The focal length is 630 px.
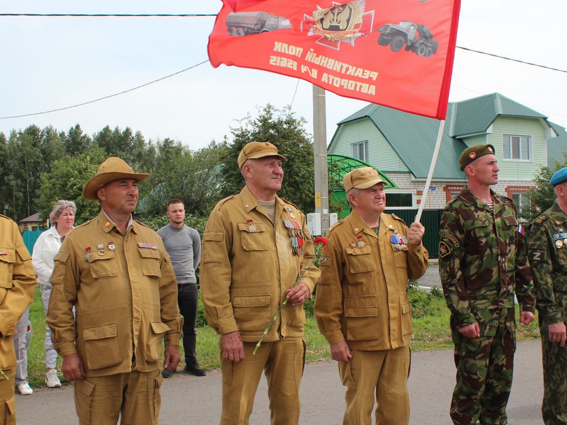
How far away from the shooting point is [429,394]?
6.35 metres

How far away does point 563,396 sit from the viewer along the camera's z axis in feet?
15.1

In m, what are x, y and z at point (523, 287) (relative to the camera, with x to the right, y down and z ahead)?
(1.81, 0.57, 4.70)

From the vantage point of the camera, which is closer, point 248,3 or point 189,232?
point 248,3

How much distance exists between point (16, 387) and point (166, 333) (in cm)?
385

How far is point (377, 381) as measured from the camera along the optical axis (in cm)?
428

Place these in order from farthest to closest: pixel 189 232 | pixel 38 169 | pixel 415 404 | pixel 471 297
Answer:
pixel 38 169, pixel 189 232, pixel 415 404, pixel 471 297

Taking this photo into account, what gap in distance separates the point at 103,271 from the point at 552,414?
11.1 feet

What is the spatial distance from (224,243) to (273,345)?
0.71m

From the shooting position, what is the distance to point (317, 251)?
11555 mm

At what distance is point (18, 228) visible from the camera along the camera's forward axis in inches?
142

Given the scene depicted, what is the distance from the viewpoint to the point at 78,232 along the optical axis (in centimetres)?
382

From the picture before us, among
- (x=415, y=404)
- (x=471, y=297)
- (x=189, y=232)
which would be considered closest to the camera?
(x=471, y=297)

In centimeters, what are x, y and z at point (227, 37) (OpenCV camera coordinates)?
(-40, -126, 464)

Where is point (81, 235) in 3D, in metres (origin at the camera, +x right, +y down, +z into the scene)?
(-1.19, 0.14, 3.81)

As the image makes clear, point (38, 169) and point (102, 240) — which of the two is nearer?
point (102, 240)

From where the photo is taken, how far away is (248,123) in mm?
18605

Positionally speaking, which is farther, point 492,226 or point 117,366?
point 492,226

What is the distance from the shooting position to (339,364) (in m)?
4.38

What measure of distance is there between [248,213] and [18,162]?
72.1 m

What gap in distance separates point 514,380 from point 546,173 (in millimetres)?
14747

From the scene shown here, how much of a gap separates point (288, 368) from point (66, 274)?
145 centimetres

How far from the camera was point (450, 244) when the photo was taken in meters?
4.48
